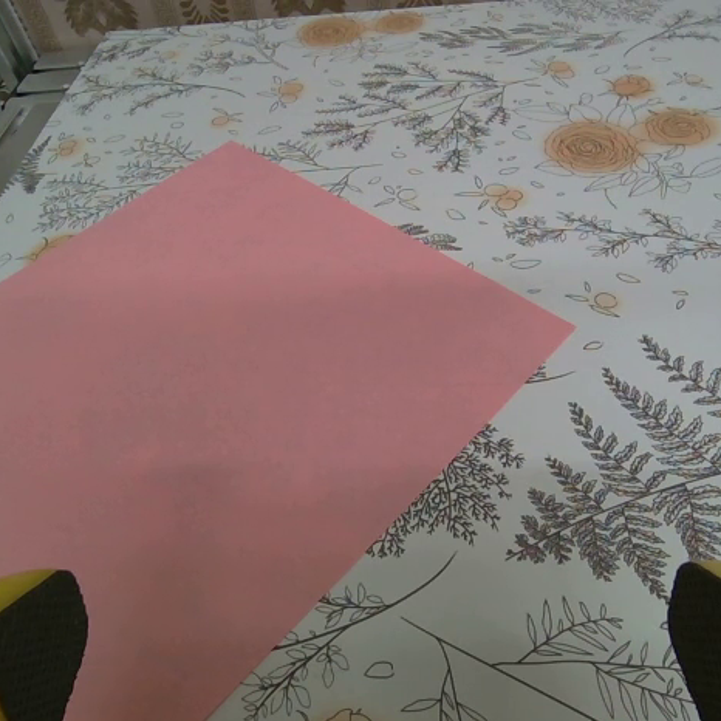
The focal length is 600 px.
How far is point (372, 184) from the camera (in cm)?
26.3
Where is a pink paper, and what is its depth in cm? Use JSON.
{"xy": [194, 409], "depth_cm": 19.9}
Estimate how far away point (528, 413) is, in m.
0.186
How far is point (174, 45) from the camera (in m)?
0.366
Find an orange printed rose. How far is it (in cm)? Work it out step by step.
Location: (585, 146)
Opposite edges: (545, 147), (636, 147)
Apparent span = 636 - 545 = 91 px
Actual span ≈ 3.9 cm
Distance = focal length × actual span / apparent span = 600 × 3.9 / 91 = 25.7 cm
